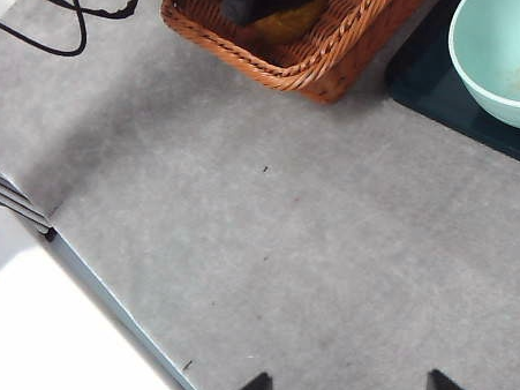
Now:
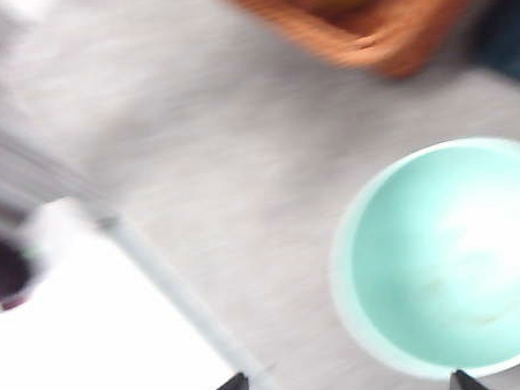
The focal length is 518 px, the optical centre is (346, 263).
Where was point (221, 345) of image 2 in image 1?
[154, 340]
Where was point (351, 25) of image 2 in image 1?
[277, 58]
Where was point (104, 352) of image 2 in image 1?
[39, 350]
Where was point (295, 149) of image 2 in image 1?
[228, 163]
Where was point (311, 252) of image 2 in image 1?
[240, 254]
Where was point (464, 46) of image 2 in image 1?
[376, 79]
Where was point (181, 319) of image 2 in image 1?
[116, 317]
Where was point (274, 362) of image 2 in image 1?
[204, 354]
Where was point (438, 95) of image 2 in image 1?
[354, 120]
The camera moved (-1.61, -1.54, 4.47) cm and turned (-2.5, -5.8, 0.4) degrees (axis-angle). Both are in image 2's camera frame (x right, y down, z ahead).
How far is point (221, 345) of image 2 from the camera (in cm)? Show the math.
In image 1: (154, 340)
Lens distortion: small
Corrected for the turn = (154, 340) rotated by (2.5, 5.8, -0.4) degrees = (213, 316)
Shift in y = 316 − 345 = -29 px
Pixels from centre = 316 − 263 = 53 px
Depth = (focal length × move down − pixels from centre × move ahead) / shift = (518 × (-1.54) − 53 × 4.47) / (-29) = (-797.72 − 236.91) / (-29) = -1034.63 / (-29) = 35.7 cm
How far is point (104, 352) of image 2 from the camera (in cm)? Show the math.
In image 1: (39, 350)
Lens distortion: small
Corrected for the turn = (39, 350) rotated by (2.5, 5.8, -0.4) degrees = (108, 325)
Shift in y = 325 − 352 = -27 px
Pixels from centre = 325 − 263 = 62 px
Depth = (focal length × move down − pixels from centre × move ahead) / shift = (518 × (-1.54) − 62 × 4.47) / (-27) = (-797.72 − 277.14) / (-27) = -1074.86 / (-27) = 39.8 cm
